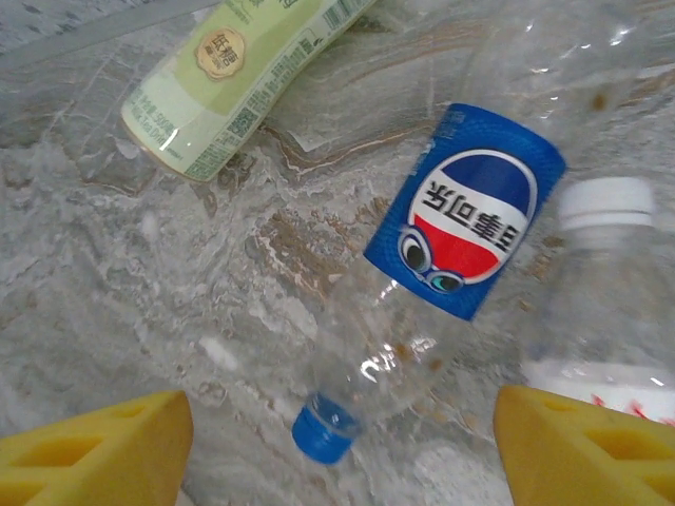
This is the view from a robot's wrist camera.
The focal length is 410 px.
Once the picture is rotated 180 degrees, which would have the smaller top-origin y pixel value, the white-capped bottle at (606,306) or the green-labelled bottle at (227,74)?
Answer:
the white-capped bottle
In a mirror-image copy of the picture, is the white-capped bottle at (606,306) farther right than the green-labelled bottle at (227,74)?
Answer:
no
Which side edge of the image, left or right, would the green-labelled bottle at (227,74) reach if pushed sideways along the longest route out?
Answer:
right
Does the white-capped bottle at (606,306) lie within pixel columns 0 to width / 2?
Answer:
no
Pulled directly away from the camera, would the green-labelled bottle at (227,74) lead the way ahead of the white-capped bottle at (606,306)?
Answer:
yes
